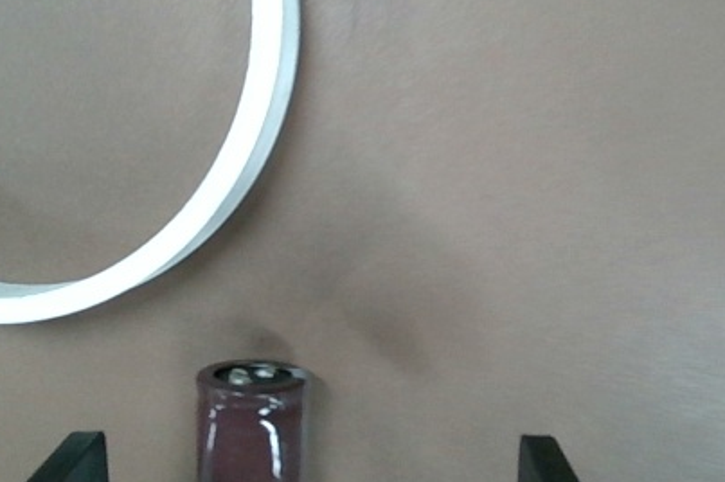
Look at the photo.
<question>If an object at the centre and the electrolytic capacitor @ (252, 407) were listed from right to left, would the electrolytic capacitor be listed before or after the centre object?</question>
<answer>after</answer>
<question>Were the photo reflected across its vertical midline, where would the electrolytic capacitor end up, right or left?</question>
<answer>right</answer>
